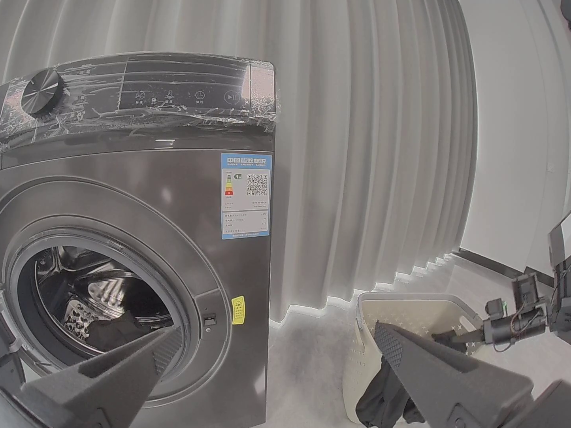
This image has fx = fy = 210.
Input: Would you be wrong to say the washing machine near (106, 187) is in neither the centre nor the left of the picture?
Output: Yes.
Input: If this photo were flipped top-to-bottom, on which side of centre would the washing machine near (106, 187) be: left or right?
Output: Left.
